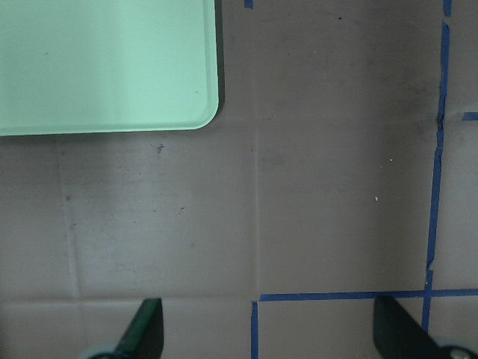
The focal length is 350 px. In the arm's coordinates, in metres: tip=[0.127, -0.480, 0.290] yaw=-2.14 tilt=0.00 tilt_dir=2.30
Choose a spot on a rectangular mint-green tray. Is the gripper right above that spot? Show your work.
Rectangular mint-green tray: at (97, 60)
Going straight down, the gripper lands at: (252, 201)
Offset right in the image ~ -0.184 m
Offset up in the image ~ 0.177 m
Image right, in the arm's axes = (cos(yaw), sin(yaw)) = (cos(-2.14), sin(-2.14)) = (-0.539, -0.842)
Image up, in the arm's axes = (-sin(yaw), cos(yaw)) = (0.842, -0.539)
Move = offset right * image right + offset up * image up = -0.184 * (-0.539, -0.842) + 0.177 * (0.842, -0.539) = (0.248, 0.060) m
Goal = tip + move = (0.127, -0.480) + (0.248, 0.060) = (0.375, -0.420) m
Distance to move = sqrt(0.248**2 + 0.060**2) = 0.255 m
Lined up (within 0.02 m)? 0.255 >= 0.02, so no
